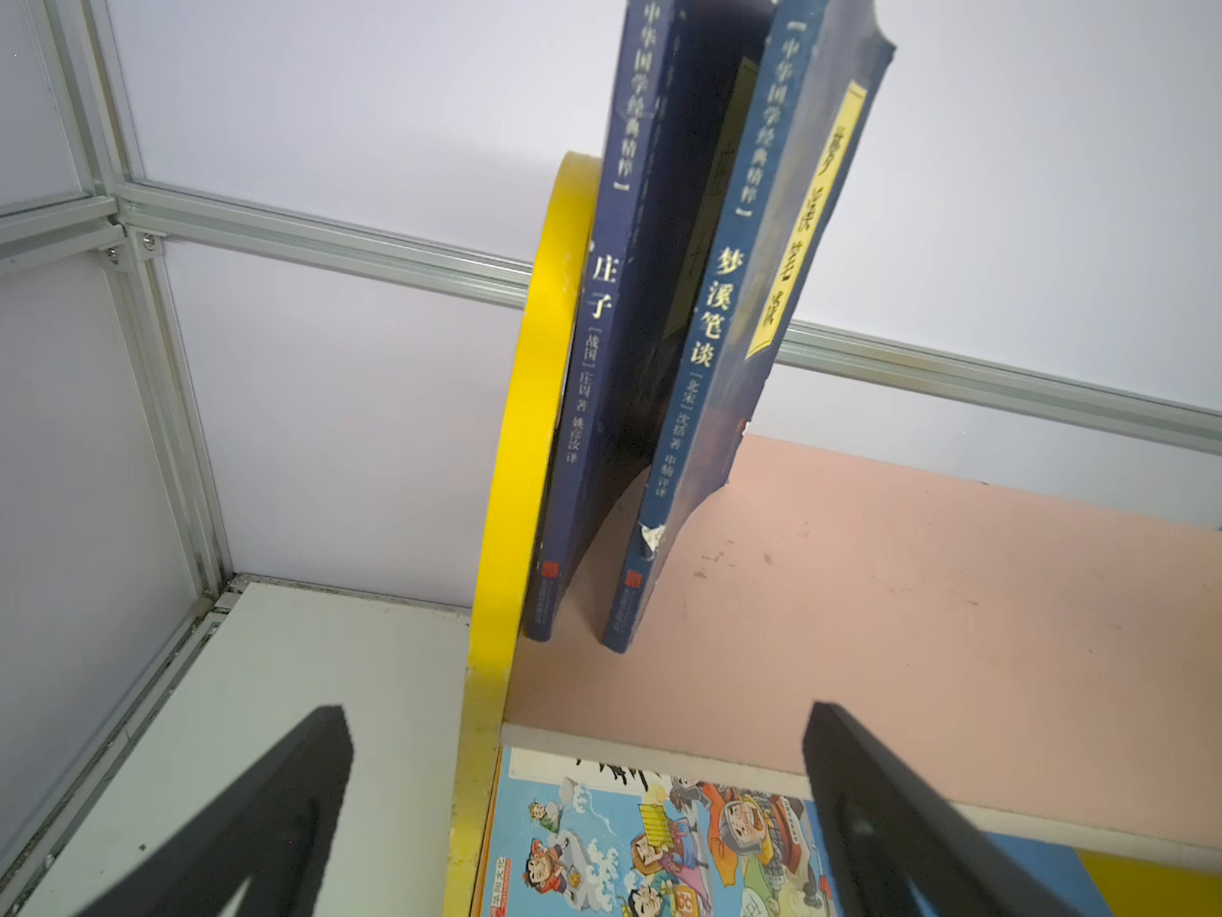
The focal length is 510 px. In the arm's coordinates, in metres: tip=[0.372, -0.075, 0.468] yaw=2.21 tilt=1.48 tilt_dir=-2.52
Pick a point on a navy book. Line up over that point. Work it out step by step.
Navy book: at (751, 275)
Where the gripper would land: (530, 866)
Offset right in the image ~ 0.028 m
Offset up in the image ~ 0.065 m
Image right, in the arm's axes = (cos(yaw), sin(yaw)) = (cos(2.21), sin(2.21)) = (-0.597, 0.803)
Image up, in the arm's axes = (-sin(yaw), cos(yaw)) = (-0.803, -0.597)
Move = offset right * image right + offset up * image up = 0.028 * (-0.597, 0.803) + 0.065 * (-0.803, -0.597) = (-0.069, -0.016) m
Goal = tip + move = (0.372, -0.075) + (-0.069, -0.016) = (0.303, -0.091) m
Length of the move = sqrt((-0.069)**2 + (-0.016)**2) = 0.071 m
Lined up to begin with (within 0.02 m)? 0.071 >= 0.02, so no
